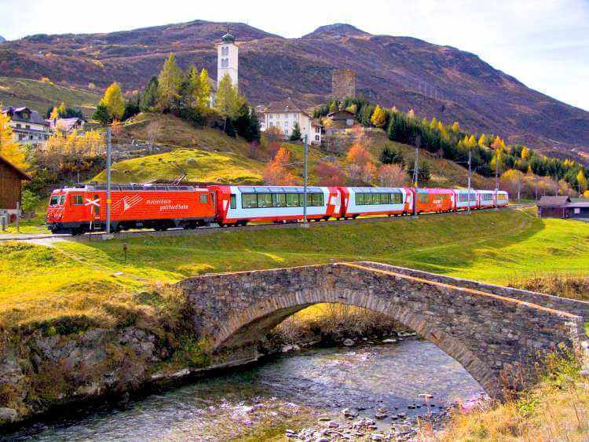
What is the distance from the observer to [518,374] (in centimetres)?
1448

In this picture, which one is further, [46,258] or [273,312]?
[46,258]

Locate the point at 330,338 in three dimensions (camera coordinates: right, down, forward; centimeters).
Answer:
(168, 555, 2652)

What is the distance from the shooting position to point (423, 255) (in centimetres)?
4175

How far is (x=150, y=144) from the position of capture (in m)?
72.2

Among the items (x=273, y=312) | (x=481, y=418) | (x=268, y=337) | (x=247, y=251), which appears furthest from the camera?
(x=247, y=251)

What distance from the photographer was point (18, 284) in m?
22.1

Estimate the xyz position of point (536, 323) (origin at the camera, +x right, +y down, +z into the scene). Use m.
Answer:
(6.15, 2.59, 14.30)

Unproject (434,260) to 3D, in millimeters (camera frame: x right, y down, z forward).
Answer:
(10135, 2839, 40688)

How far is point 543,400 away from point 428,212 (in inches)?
2059

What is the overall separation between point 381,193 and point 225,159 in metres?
25.8

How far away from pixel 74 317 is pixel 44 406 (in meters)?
3.09

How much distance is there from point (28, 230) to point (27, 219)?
1107cm

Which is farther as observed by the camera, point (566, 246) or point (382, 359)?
point (566, 246)

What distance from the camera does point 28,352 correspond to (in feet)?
59.3

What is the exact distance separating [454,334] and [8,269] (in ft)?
60.4

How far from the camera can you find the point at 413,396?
19094mm

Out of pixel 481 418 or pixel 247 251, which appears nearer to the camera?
pixel 481 418

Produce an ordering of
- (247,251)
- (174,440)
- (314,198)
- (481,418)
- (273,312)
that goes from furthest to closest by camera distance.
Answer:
(314,198) → (247,251) → (273,312) → (174,440) → (481,418)

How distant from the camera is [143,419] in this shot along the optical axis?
57.0ft

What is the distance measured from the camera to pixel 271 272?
2088 centimetres

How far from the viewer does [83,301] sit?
20.6 metres

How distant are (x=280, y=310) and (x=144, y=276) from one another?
7.13 metres
